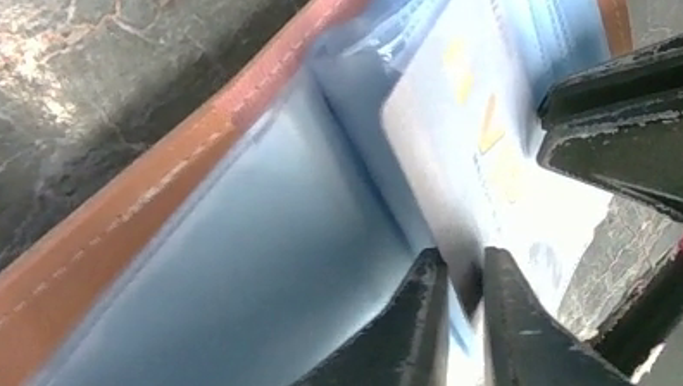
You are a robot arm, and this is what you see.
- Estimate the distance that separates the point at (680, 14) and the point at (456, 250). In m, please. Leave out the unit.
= 0.12
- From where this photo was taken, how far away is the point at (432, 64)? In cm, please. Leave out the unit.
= 13
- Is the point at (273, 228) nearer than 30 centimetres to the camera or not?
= yes
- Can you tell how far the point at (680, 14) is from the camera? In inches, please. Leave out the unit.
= 8
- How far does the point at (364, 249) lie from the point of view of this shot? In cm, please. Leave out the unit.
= 14
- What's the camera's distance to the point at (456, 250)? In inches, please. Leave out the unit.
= 6
